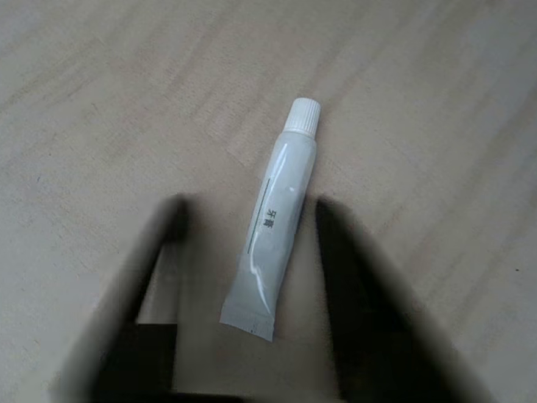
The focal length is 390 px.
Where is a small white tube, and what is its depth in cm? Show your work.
Position in the image: (250, 302)
Edges: (245, 330), (300, 98)
Size in the image = sqrt((300 - 245)^2 + (330 - 98)^2) = 238 px
Real size ≈ 7.3 cm
Distance = focal length * real size / size in the image = 390 * 7.3 / 238 = 12.0 cm
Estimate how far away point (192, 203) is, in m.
0.126
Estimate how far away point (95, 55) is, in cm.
13.4
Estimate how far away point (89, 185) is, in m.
0.128
